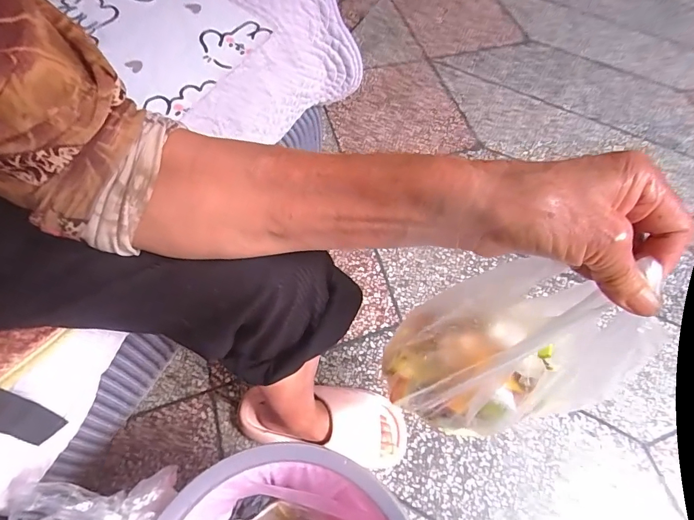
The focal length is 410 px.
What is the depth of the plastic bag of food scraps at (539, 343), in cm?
33.5
